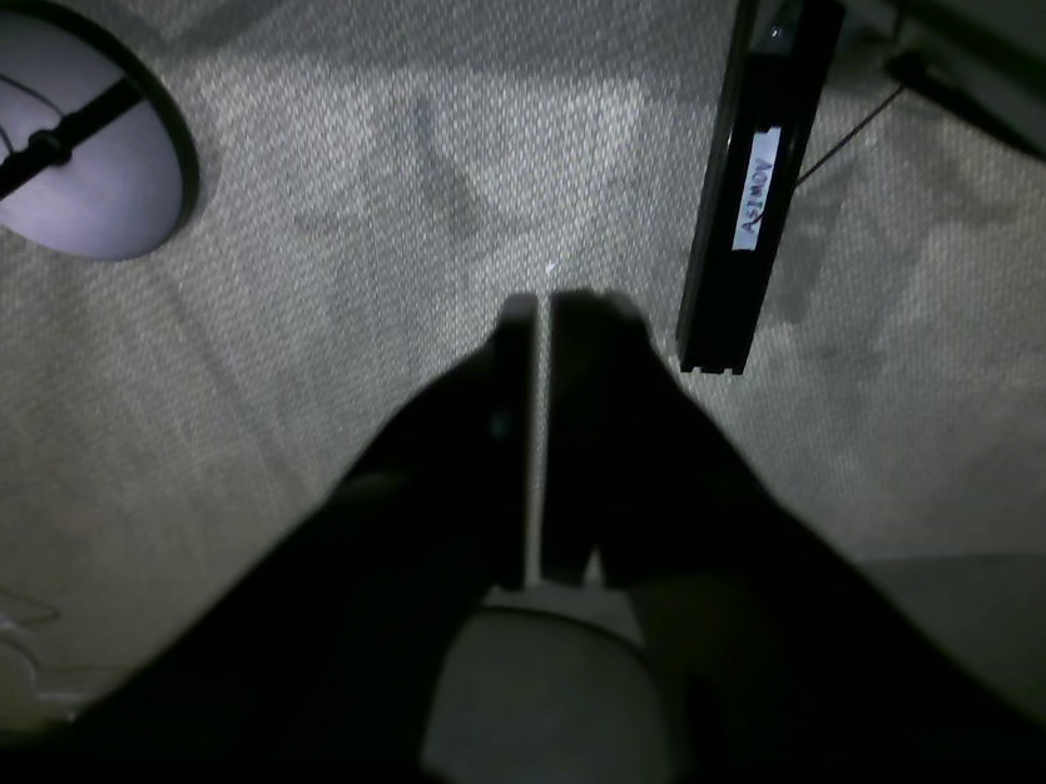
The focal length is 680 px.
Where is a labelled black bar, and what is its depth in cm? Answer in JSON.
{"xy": [759, 184], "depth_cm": 51.9}
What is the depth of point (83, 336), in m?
0.69
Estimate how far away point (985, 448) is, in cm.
72.5
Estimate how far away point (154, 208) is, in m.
0.58
